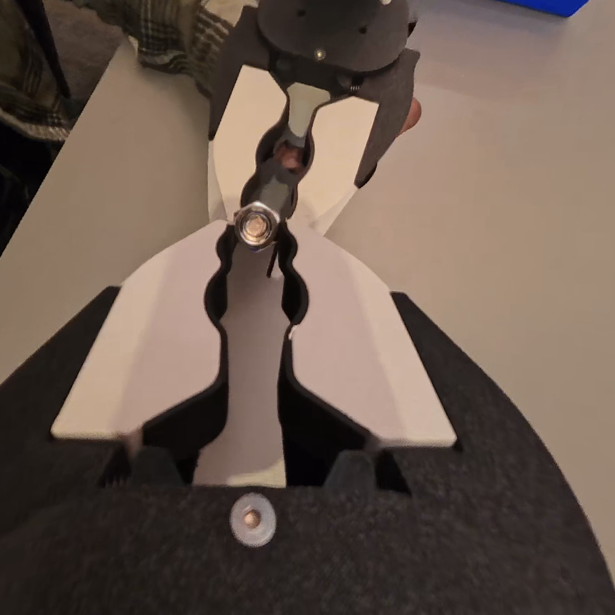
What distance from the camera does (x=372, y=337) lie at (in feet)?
0.284

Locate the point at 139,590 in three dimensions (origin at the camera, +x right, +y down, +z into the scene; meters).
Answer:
(-0.019, 0.031, 0.046)

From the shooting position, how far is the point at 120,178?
0.962 ft

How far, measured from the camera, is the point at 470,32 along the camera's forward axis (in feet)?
1.172

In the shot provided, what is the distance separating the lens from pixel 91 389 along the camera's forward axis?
6.8cm

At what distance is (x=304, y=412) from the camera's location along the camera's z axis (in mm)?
73

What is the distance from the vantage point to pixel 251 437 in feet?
0.945

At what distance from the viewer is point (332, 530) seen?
0.054 meters

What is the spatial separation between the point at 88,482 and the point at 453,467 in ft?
0.181

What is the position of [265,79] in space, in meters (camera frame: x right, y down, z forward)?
(-0.020, -0.109, 0.168)

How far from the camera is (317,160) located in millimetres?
170

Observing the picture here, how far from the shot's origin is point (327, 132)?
0.559 ft

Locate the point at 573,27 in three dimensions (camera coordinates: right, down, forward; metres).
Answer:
(0.251, -0.272, 0.373)
